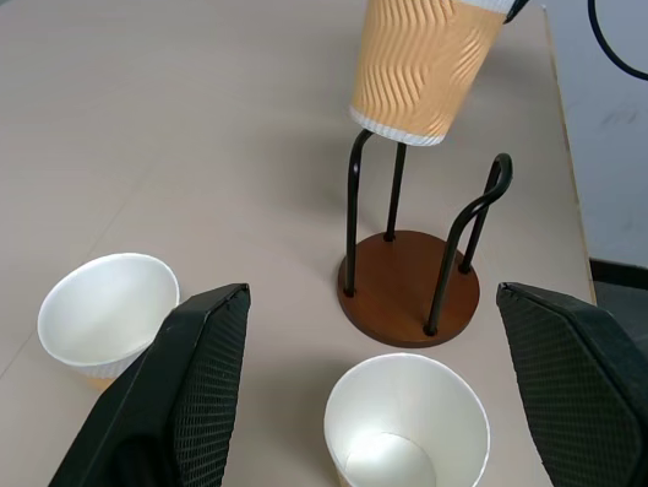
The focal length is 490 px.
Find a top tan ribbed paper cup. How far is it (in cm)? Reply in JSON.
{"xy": [435, 19], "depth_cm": 22.0}
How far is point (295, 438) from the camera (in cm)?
29.4
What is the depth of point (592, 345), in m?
0.070
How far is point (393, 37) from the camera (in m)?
0.233
